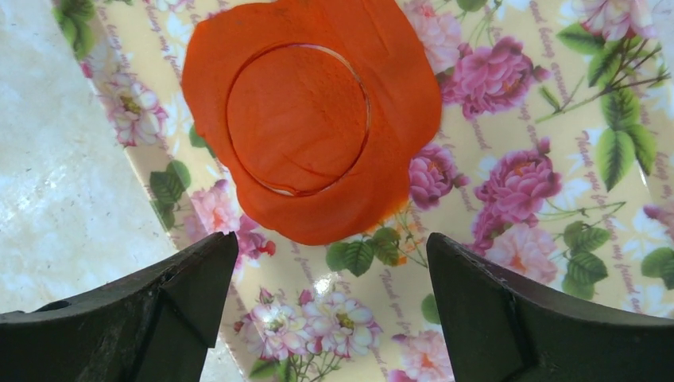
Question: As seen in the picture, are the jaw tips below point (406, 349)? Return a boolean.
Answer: false

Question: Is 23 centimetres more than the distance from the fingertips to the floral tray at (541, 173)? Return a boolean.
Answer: true

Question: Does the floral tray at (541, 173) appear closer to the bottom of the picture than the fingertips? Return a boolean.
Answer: false

